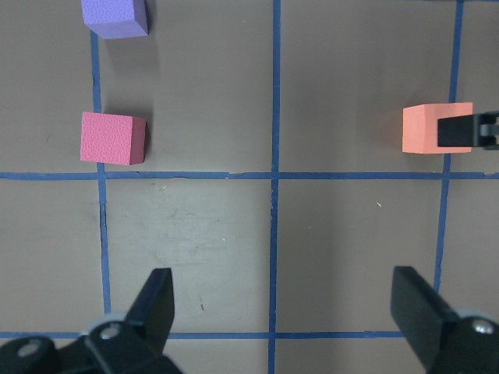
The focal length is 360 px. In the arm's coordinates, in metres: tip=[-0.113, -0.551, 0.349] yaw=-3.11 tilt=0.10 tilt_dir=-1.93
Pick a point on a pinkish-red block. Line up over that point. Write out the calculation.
Pinkish-red block: pixel (113, 138)
Spot straight below the gripper: (260, 184)
Offset right in the picture ≈ -0.178 m
Offset up in the picture ≈ 0.066 m
Picture right, in the arm's axes = (cos(yaw), sin(yaw)) = (cos(-3.11), sin(-3.11)) = (-1.000, -0.032)
Picture up, in the arm's axes = (-sin(yaw), cos(yaw)) = (0.032, -1.000)
Move = offset right × picture right + offset up × picture up = -0.178 × (-1.000, -0.032) + 0.066 × (0.032, -1.000) = (0.180, -0.060) m
Goal = tip + move = (-0.113, -0.551) + (0.180, -0.060) = (0.067, -0.611) m
Distance to move = √(0.180² + (-0.060)²) = 0.190 m
Already lined up (within 0.02 m)? 0.190 ≥ 0.02, so no
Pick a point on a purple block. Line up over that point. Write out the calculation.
Purple block: pixel (111, 19)
Spot straight below the gripper: (260, 184)
Offset right in the picture ≈ -0.170 m
Offset up in the picture ≈ 0.201 m
Picture right, in the arm's axes = (cos(yaw), sin(yaw)) = (cos(-3.11), sin(-3.11)) = (-1.000, -0.032)
Picture up, in the arm's axes = (-sin(yaw), cos(yaw)) = (0.032, -1.000)
Move = offset right × picture right + offset up × picture up = -0.170 × (-1.000, -0.032) + 0.201 × (0.032, -1.000) = (0.176, -0.196) m
Goal = tip + move = (-0.113, -0.551) + (0.176, -0.196) = (0.063, -0.747) m
Distance to move = √(0.176² + (-0.196)²) = 0.263 m
Already lined up (within 0.02 m)? 0.263 ≥ 0.02, so no
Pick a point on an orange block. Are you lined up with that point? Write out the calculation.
Orange block: pixel (419, 138)
Spot straight below the gripper: (260, 184)
Offset right in the picture ≈ 0.199 m
Offset up in the picture ≈ 0.061 m
Picture right, in the arm's axes = (cos(yaw), sin(yaw)) = (cos(-3.11), sin(-3.11)) = (-1.000, -0.032)
Picture up, in the arm's axes = (-sin(yaw), cos(yaw)) = (0.032, -1.000)
Move = offset right × picture right + offset up × picture up = 0.199 × (-1.000, -0.032) + 0.061 × (0.032, -1.000) = (-0.197, -0.067) m
Goal = tip + move = (-0.113, -0.551) + (-0.197, -0.067) = (-0.310, -0.618) m
Distance to move = √((-0.197)² + (-0.067)²) = 0.208 m
Lined up (within 0.02 m)? 0.208 ≥ 0.02, so no
